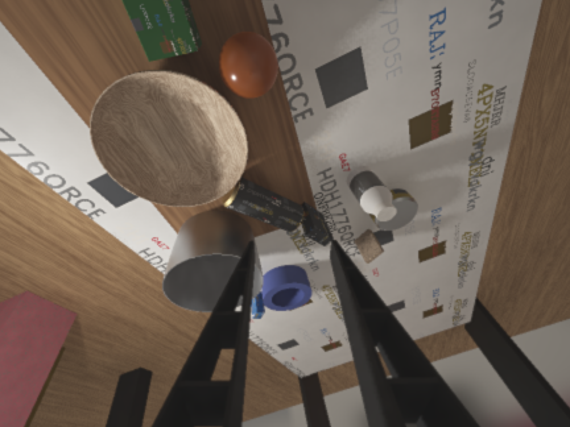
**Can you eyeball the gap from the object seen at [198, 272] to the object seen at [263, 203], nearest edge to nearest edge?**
2.8 centimeters

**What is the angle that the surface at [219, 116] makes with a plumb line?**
57 degrees

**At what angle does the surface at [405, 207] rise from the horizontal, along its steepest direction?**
1 degree

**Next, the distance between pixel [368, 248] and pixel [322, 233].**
15.5 centimeters

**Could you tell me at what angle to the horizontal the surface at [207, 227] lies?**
84 degrees

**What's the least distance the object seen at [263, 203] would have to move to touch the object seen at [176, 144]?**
1.1 centimeters

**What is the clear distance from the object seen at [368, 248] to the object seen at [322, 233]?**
12.2 centimeters

